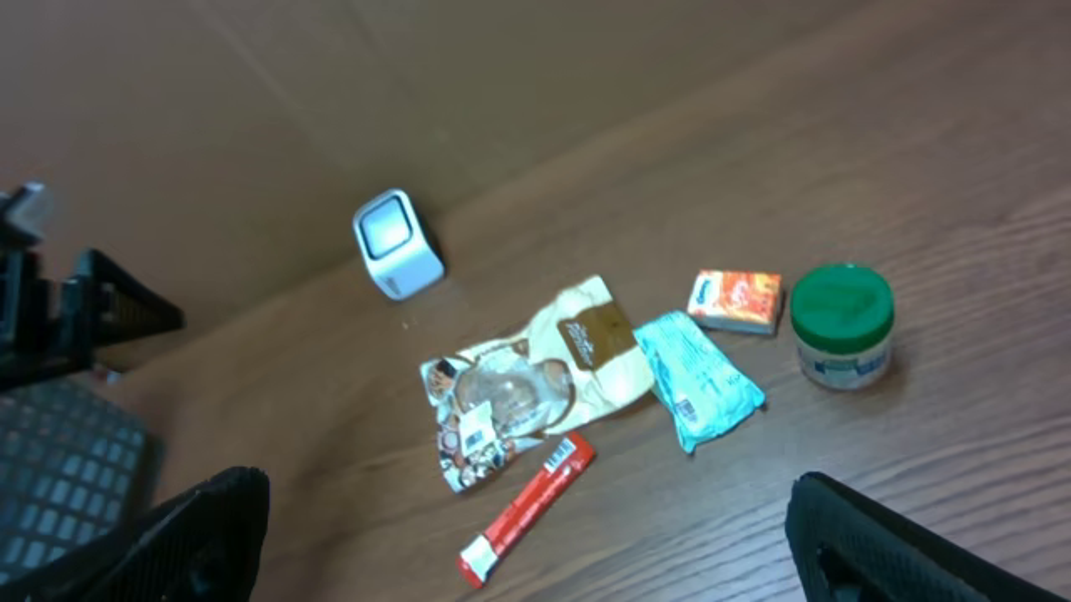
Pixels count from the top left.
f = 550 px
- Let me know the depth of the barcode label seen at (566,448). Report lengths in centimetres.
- Close to 50.0 cm.
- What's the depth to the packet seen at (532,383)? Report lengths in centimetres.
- Maybe 54.6 cm.
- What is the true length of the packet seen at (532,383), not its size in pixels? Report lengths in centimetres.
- I'd put the packet seen at (532,383) at 22.1 cm.
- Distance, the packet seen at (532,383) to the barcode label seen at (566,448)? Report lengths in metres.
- Roughly 0.076 m.
